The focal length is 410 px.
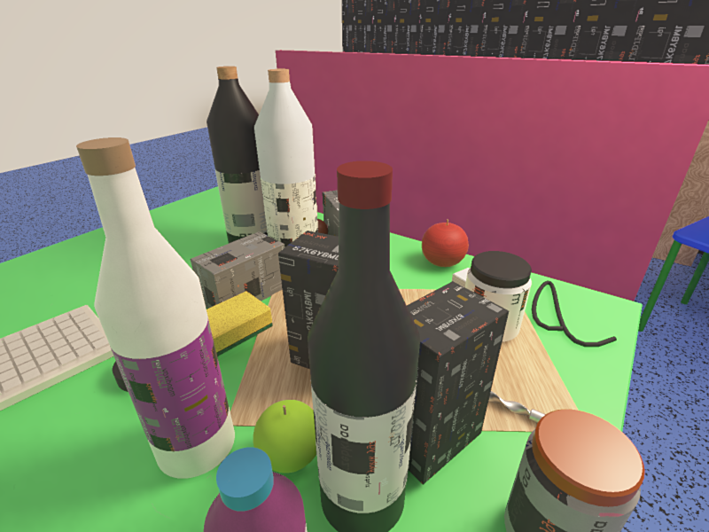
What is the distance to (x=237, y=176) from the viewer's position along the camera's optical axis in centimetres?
68.4

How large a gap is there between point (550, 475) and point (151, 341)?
29.6 centimetres

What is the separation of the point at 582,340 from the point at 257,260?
0.46 metres

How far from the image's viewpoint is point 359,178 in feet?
0.69

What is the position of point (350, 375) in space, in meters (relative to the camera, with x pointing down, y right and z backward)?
(0.066, -0.002, -0.248)

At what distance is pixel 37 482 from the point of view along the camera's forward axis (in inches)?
15.18

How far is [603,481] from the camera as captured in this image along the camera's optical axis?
263 millimetres

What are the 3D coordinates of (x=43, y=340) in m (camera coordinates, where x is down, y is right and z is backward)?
(0.097, -0.402, -0.533)

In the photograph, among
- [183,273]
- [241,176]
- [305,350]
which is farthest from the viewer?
[241,176]

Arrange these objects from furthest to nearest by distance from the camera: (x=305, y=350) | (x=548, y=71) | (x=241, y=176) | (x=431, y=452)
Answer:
(x=548, y=71)
(x=241, y=176)
(x=305, y=350)
(x=431, y=452)

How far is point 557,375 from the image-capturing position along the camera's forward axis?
49.6cm

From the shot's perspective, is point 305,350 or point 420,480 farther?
point 305,350

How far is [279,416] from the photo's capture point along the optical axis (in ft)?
1.24

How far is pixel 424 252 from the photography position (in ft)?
2.32

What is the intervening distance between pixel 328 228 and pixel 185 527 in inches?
22.09

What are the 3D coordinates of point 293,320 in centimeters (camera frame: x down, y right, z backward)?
(6.3, -7.0, -47.7)

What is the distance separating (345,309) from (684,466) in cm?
151.6

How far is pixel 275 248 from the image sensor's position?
61.9cm

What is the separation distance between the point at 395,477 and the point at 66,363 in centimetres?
42.5

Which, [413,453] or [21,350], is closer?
[413,453]

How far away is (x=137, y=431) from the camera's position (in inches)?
17.08

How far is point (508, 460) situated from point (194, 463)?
298 millimetres
